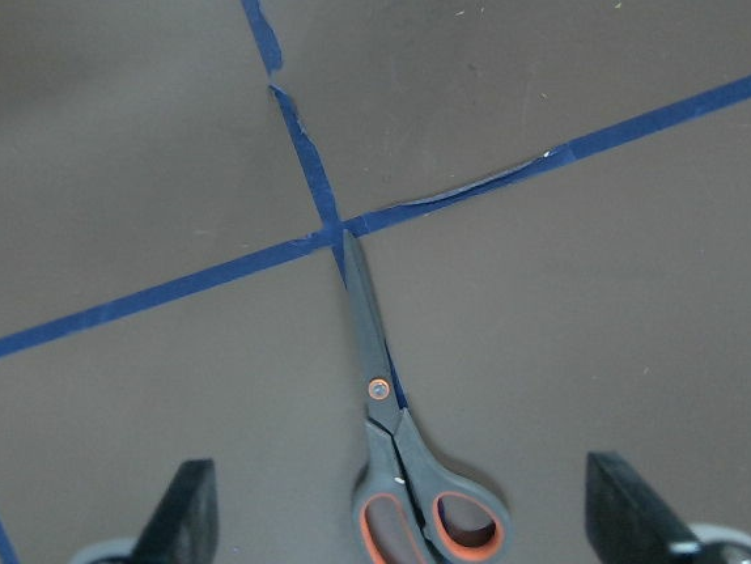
State the lateral offset of the handle at pixel (x=441, y=491) with respect to the gripper tips. In cm, please. Leave out the unit. Count right as positive.
+3.2
how far do the fingers have to go forward to get to the handle at pixel (x=441, y=491)
In cm, please. Leave out the unit.
14.1
For pointing straight at the handle at pixel (x=441, y=491), is the needed shift up or down in the camera frame?
down
